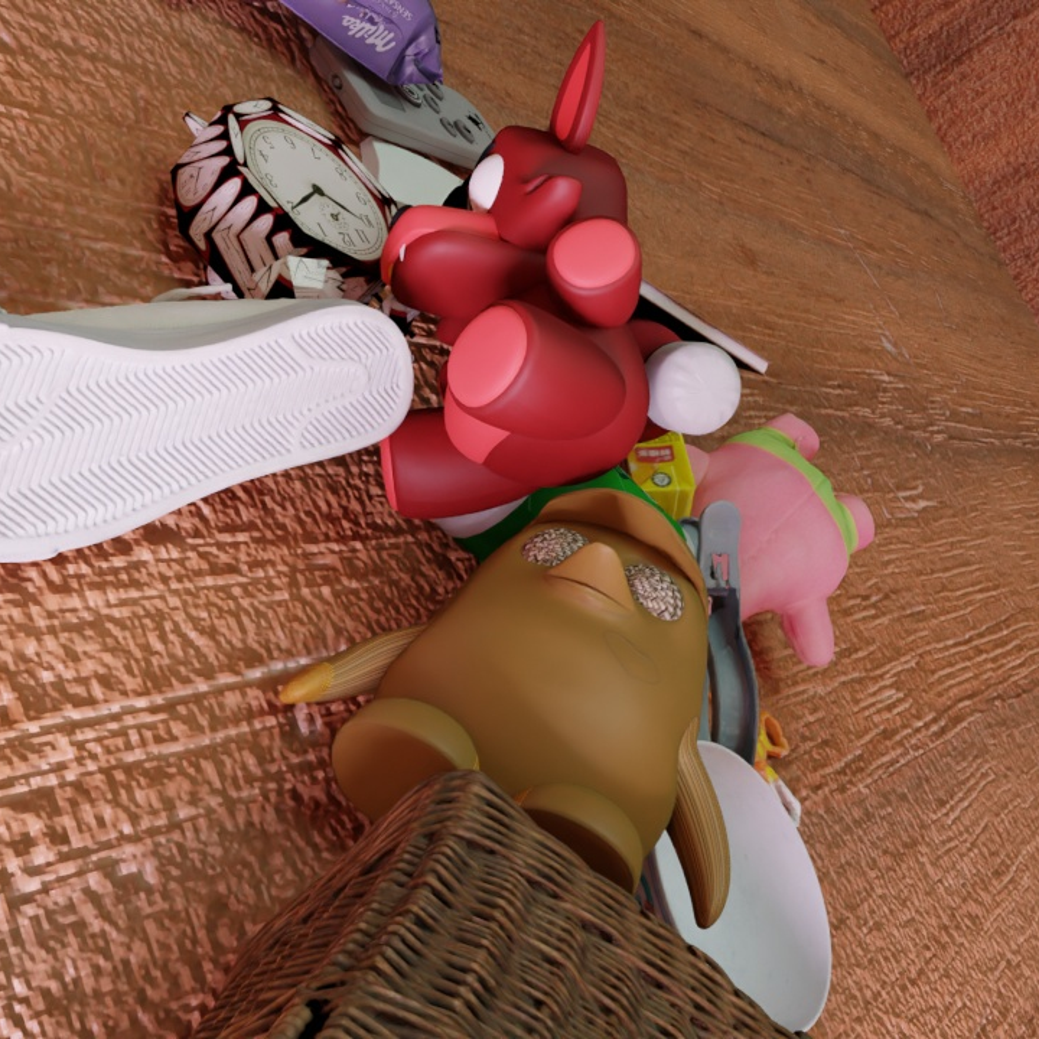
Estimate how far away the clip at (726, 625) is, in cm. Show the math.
Opposite edges: (712, 504), (732, 752)
Real size across the view ≈ 13.8 cm
Apparent size = √((732 − 712)² + (752 − 504)²) = 249 px
Focal length ≈ 1320 px
Distance = focal length × real size / apparent size = 1320 × 13.8 / 249 = 73.2 cm
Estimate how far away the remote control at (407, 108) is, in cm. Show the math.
Opposite edges: (312, 64), (494, 135)
Real size across the view ≈ 12.7 cm
Apparent size = √((494 − 312)² + (135 − 64)²) = 195 px
Distance = focal length × real size / apparent size = 1320 × 12.7 / 195 = 86.0 cm
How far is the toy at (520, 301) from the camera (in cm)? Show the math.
Opposite edges: (598, 23), (408, 516)
Real size across the view ≈ 24.4 cm
Apparent size = √((598 − 408)² + (516 − 23)²) = 528 px
Distance = focal length × real size / apparent size = 1320 × 24.4 / 528 = 61.0 cm
